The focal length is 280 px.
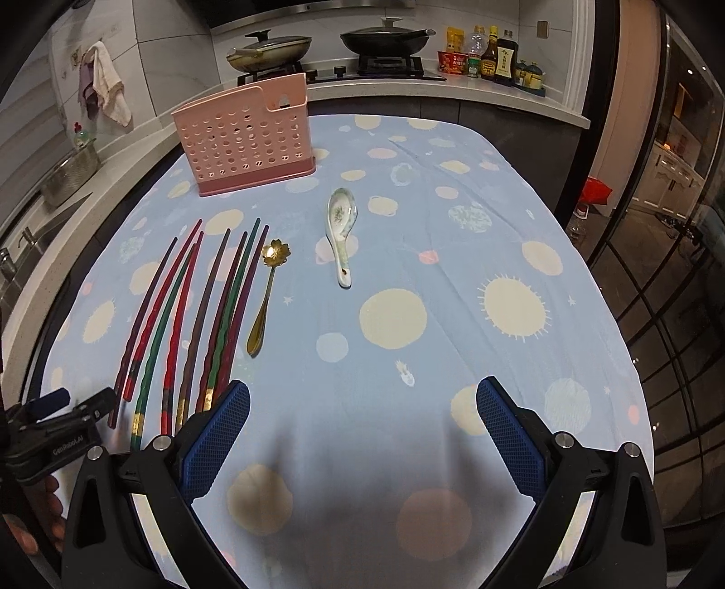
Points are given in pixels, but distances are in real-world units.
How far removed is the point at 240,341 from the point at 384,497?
0.501ft

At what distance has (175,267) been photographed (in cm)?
25.8

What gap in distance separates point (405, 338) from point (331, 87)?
735 millimetres

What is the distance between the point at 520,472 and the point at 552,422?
123mm

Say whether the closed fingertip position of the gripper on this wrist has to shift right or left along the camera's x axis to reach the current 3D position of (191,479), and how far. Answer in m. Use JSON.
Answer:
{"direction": "left", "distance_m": 0.051}

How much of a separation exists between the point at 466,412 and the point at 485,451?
0.03m

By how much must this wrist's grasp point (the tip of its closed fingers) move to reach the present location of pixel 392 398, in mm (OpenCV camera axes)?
(17, 24, 46)

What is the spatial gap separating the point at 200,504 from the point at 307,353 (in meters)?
0.14

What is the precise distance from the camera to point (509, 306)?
0.707 feet

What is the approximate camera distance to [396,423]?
16.5cm

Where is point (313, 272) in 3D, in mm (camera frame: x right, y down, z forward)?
(-45, -29, 244)

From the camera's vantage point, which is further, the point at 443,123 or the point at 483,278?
the point at 443,123

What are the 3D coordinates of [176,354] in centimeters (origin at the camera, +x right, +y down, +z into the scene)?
(-15.9, 4.2, 19.6)

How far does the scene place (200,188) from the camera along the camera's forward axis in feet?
1.13

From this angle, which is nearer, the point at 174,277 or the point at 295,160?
the point at 174,277

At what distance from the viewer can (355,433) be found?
0.16m

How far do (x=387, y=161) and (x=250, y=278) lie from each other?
0.26 meters

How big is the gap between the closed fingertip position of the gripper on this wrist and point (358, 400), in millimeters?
53

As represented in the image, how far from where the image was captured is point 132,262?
0.27 metres

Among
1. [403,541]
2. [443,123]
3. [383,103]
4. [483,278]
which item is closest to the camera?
[403,541]

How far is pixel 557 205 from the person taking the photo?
927 millimetres

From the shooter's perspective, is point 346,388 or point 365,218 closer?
point 346,388

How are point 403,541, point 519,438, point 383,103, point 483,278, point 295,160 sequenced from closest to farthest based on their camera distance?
point 519,438
point 403,541
point 483,278
point 295,160
point 383,103

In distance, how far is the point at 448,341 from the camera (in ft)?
0.65

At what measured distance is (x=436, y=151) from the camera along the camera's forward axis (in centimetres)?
40.2

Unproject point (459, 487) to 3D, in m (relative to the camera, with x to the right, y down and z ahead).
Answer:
(0.058, 0.110, 0.137)

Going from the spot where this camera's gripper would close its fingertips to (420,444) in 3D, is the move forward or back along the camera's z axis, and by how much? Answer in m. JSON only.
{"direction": "forward", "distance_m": 0.026}
